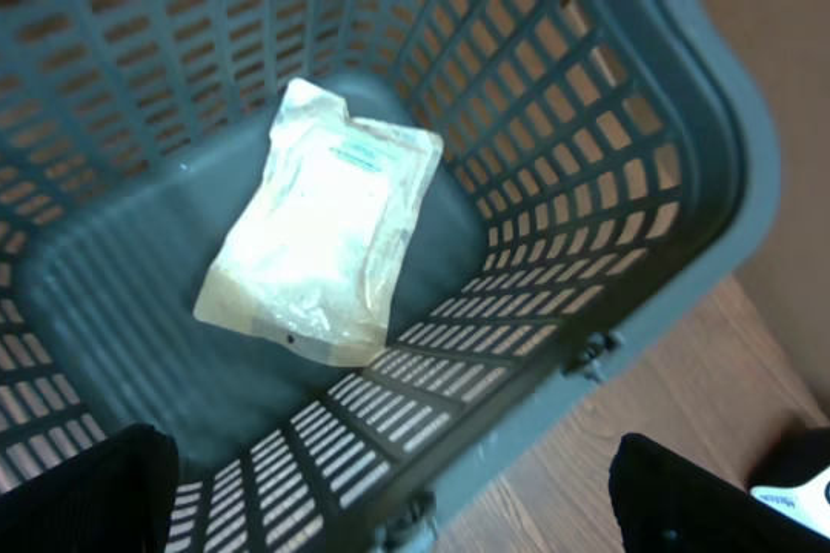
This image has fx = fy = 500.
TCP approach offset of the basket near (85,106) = 241 millimetres.
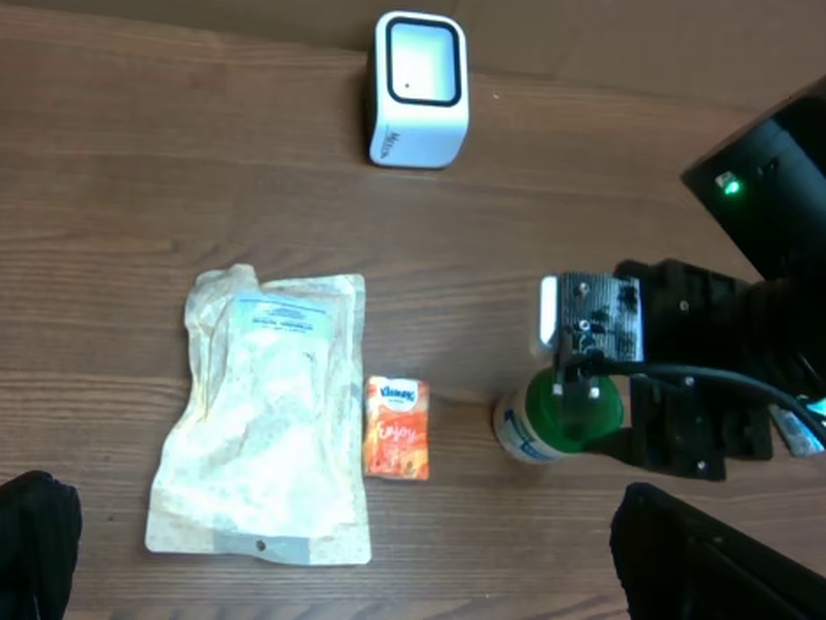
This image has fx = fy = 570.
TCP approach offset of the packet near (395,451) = 267 millimetres.
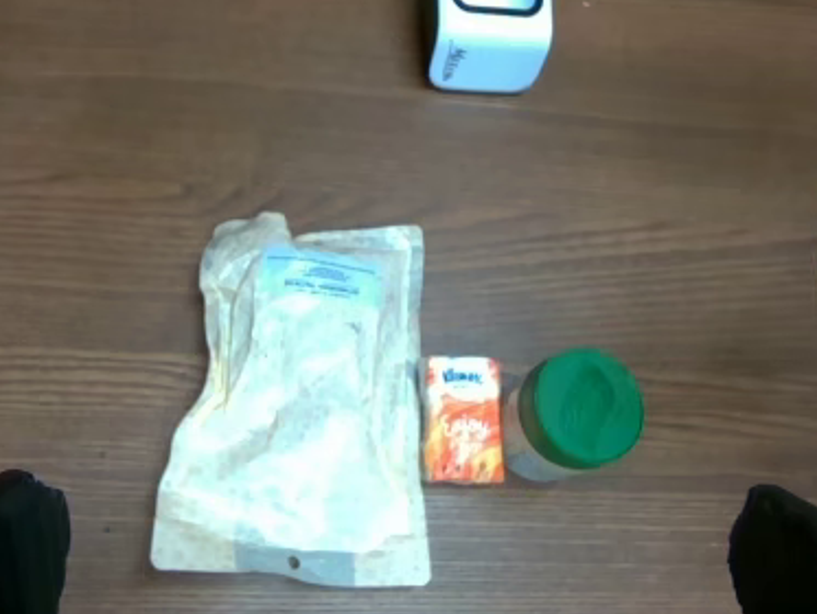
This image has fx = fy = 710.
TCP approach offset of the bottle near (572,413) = 245 millimetres.
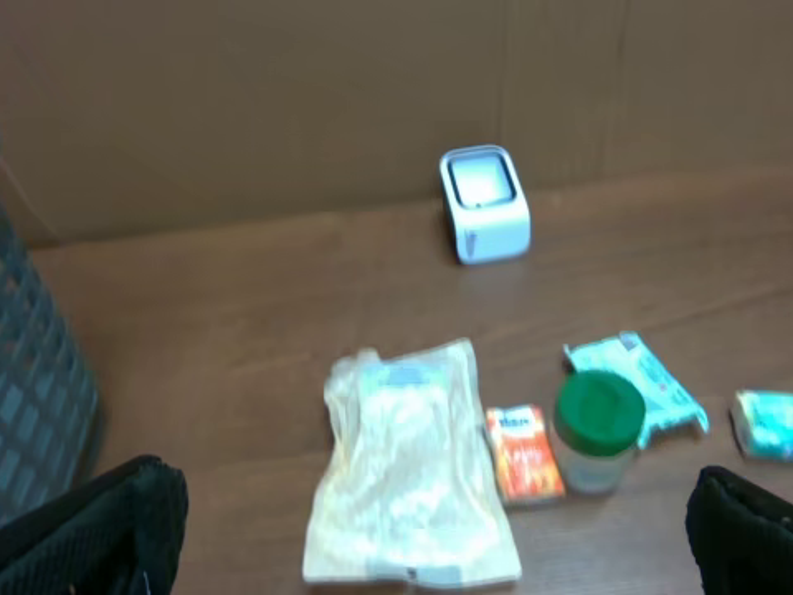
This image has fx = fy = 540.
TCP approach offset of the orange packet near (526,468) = 255 millimetres.
